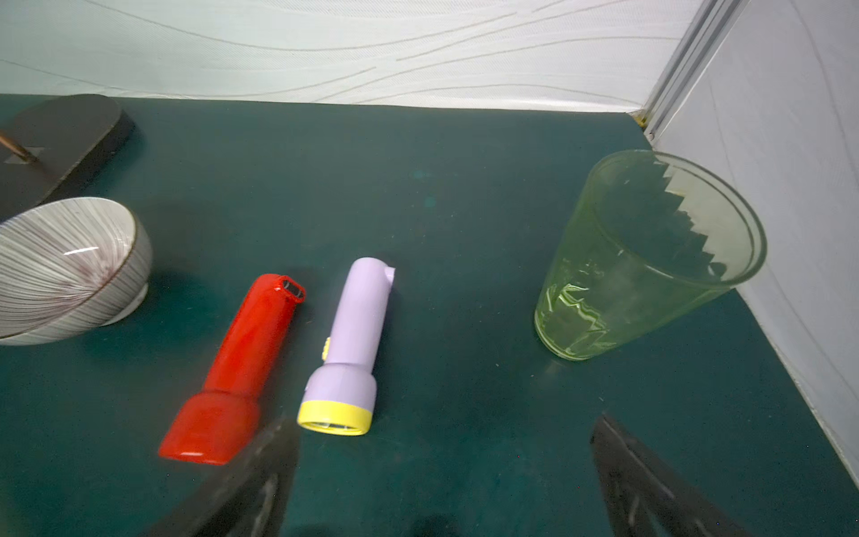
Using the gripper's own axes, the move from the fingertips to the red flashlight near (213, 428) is 13.8 cm to the left, 7.7 cm down and 5.8 cm forward.
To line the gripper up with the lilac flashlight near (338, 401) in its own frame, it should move 6.5 cm to the left and 7.0 cm down.
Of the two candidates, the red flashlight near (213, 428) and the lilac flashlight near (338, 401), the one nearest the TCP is the lilac flashlight.
